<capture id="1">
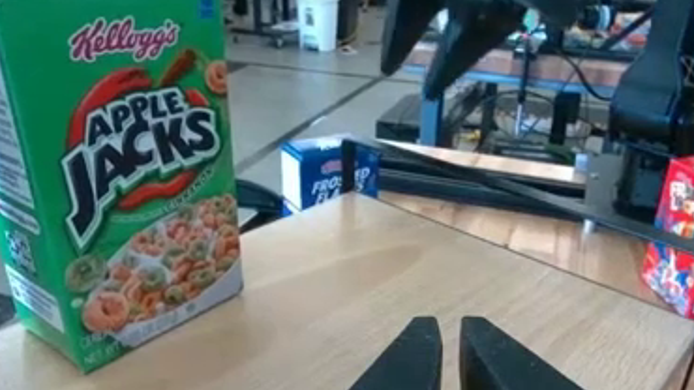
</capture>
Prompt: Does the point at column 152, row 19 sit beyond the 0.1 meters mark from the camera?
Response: Yep

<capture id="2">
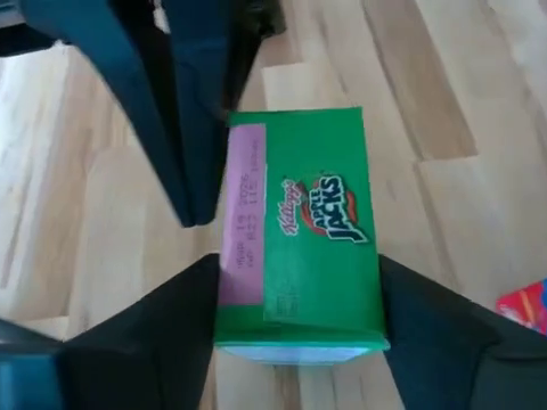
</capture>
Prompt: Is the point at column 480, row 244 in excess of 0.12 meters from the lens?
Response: Yep

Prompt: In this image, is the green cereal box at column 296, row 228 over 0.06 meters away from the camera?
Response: Yep

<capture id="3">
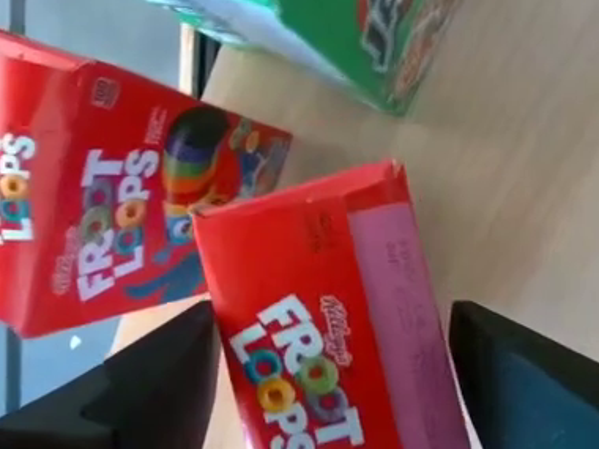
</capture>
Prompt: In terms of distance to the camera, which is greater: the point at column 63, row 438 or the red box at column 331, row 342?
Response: The red box at column 331, row 342

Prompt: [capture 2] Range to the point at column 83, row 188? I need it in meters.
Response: 0.25 meters

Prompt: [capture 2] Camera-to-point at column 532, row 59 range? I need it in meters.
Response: 0.27 meters

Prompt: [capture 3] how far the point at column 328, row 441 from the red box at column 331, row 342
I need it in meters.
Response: 0.02 meters

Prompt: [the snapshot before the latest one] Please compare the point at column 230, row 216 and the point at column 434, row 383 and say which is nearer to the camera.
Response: The point at column 434, row 383

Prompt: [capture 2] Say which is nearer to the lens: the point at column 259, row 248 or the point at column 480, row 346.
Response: The point at column 480, row 346

